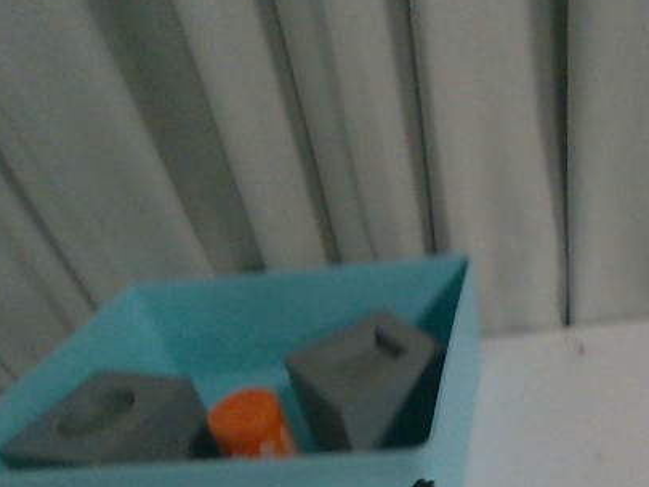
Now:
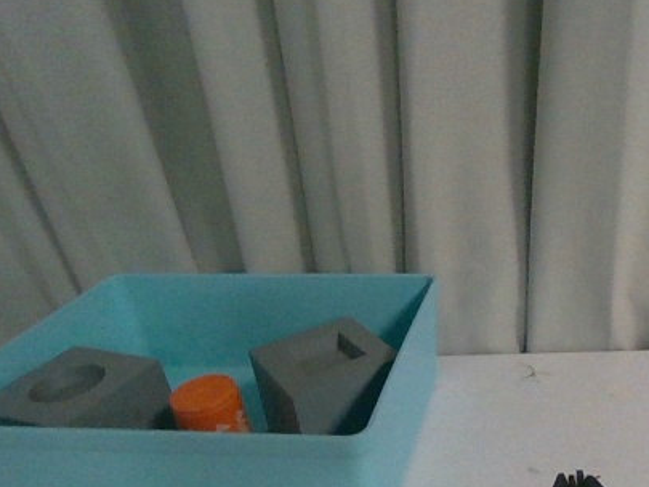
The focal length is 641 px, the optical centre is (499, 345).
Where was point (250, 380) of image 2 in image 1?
[286, 386]
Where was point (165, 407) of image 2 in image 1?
[202, 427]
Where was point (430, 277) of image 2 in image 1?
[465, 258]
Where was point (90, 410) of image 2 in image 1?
[125, 441]
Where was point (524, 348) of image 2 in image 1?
[567, 319]
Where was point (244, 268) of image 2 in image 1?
[263, 263]
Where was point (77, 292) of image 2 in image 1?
[92, 308]
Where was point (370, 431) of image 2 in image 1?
[434, 439]
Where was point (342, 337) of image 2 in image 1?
[379, 331]
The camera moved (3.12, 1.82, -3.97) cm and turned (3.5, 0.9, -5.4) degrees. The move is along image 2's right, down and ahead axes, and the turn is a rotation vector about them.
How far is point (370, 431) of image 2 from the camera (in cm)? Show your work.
Same point in image 1: (434, 439)
Lens distortion: small
Without the rotation = (434, 439) rotated by (-3.5, -0.9, 5.4) degrees = (413, 472)
Shift in x = 413 − 370 = 43 px
Pixels from centre = 413 − 499 = -86 px
Depth = (focal length × move right − pixels from centre × move ahead) ÷ shift = (641 × 3.12 − (-86) × (-3.97)) ÷ 43 = (1999.92 − 341.42) ÷ 43 = 1658.5 ÷ 43 = 38.6 cm
